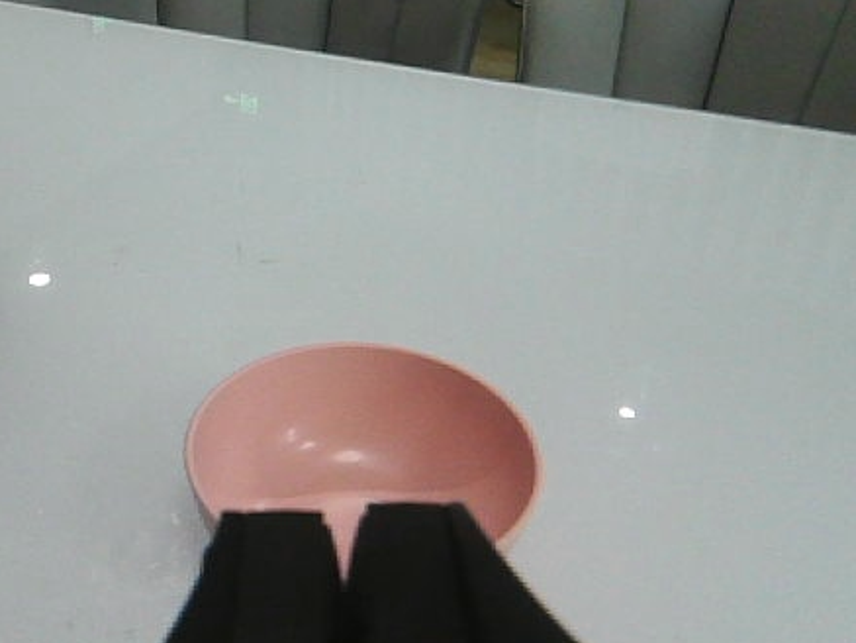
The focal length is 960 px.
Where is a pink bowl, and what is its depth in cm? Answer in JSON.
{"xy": [333, 430], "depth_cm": 41.3}
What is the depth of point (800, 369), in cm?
52.2
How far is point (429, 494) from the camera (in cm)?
40.8
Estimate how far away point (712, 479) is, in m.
0.447
